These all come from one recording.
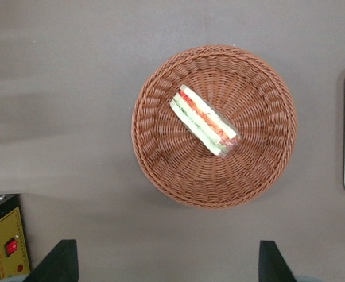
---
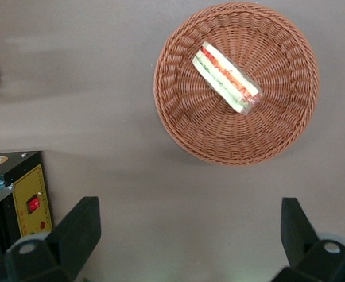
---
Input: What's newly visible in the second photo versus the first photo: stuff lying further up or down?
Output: Down
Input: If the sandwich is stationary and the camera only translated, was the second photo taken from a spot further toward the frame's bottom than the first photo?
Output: Yes
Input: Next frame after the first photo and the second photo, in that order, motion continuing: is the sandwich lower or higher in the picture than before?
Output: Higher
